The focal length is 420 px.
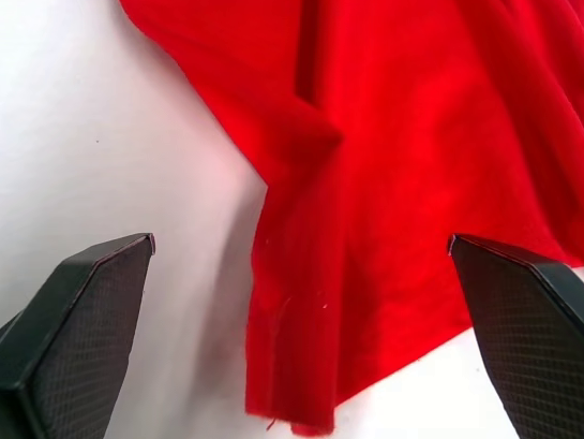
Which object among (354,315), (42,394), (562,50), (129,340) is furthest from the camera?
(562,50)

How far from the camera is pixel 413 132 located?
0.496 ft

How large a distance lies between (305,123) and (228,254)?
0.148 ft

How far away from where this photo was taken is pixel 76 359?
6.4 cm

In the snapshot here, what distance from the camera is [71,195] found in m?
0.112

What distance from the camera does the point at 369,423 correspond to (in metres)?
0.119

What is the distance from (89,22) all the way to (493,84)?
15.7cm

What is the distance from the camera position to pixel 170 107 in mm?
127

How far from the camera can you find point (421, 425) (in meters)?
0.122

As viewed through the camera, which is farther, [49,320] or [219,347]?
[219,347]

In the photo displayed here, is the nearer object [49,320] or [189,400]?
[49,320]

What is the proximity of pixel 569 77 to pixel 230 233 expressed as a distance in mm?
173

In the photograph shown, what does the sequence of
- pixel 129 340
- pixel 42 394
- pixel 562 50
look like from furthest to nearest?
pixel 562 50
pixel 129 340
pixel 42 394

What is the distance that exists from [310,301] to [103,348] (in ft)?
0.161

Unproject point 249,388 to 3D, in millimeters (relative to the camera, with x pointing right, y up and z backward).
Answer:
(-11, -42, -107)

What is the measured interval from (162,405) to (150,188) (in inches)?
2.26

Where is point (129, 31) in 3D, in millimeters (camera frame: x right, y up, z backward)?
(-52, 60, -129)

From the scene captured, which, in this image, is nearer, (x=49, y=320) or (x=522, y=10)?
(x=49, y=320)

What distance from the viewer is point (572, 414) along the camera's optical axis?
6.4 cm

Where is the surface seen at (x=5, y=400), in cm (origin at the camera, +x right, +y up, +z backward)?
(-3.7, -2.3, -5.3)

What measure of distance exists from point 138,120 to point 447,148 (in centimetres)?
10.9

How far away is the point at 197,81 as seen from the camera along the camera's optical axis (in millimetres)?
128

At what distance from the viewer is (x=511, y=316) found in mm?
77
